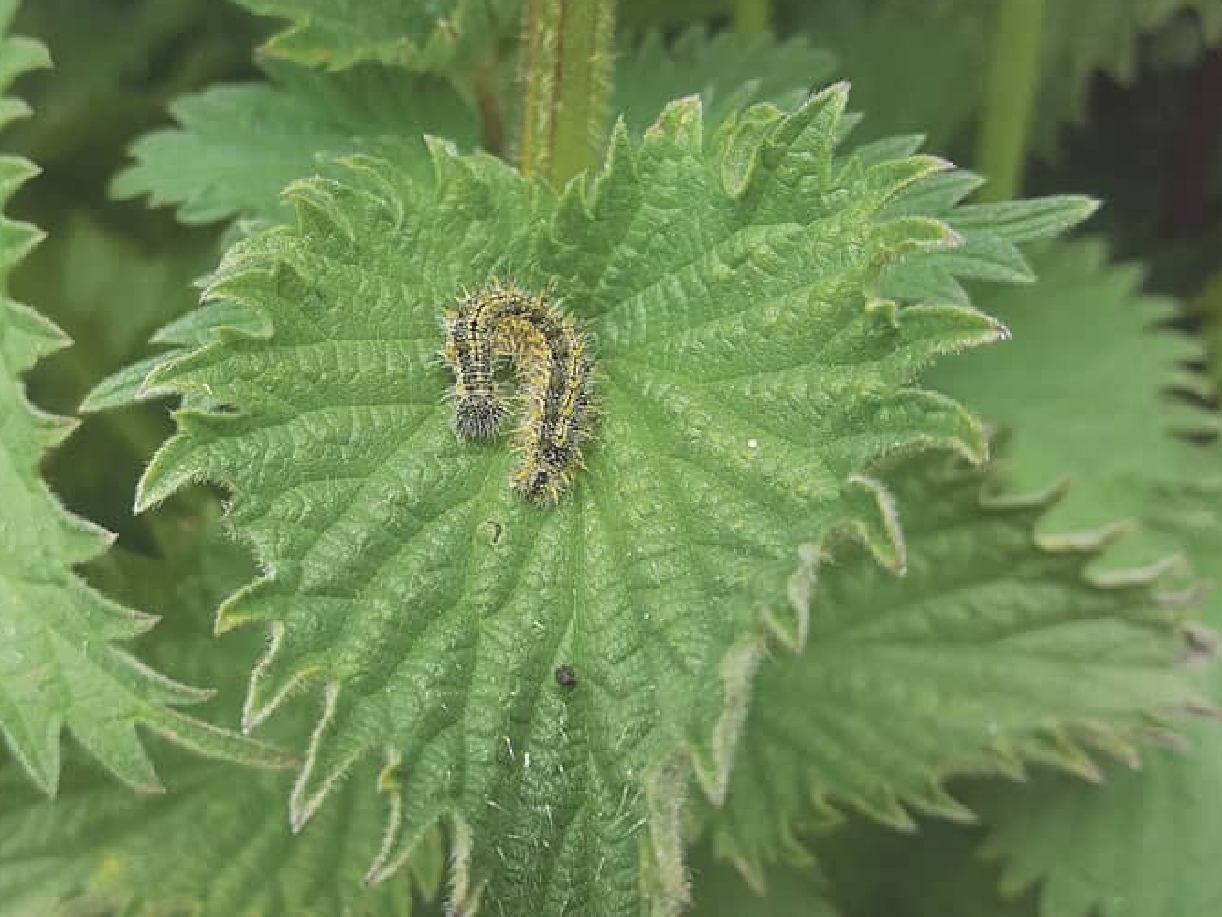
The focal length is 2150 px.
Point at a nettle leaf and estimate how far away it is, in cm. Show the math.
Location: (410, 107)
Edges: (114, 183), (827, 57)
Apparent size = √((827 − 114)² + (183 − 57)²) = 724 px
Real size ≈ 5.0 cm
Distance = focal length × real size / apparent size = 2150 × 5.0 / 724 = 14.8 cm
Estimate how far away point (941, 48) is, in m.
0.183
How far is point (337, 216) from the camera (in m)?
0.126
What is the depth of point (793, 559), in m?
0.118
